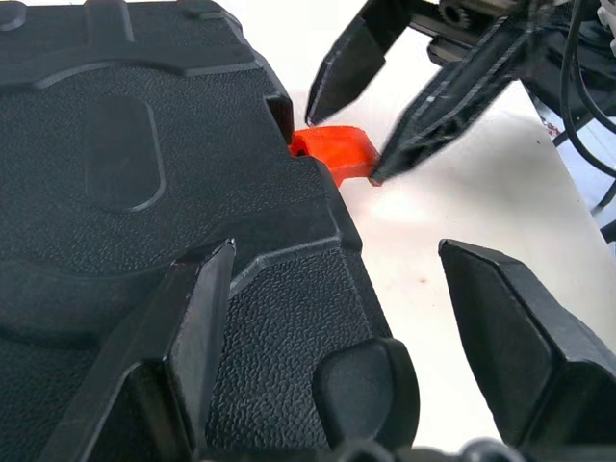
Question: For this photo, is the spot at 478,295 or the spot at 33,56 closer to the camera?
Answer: spot at 478,295

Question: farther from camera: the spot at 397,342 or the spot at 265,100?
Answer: spot at 265,100

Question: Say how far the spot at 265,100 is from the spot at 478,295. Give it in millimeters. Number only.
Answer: 117

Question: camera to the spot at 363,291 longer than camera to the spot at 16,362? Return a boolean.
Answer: true

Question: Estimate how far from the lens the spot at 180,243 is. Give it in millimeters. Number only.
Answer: 115

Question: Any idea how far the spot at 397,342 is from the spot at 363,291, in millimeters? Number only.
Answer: 19

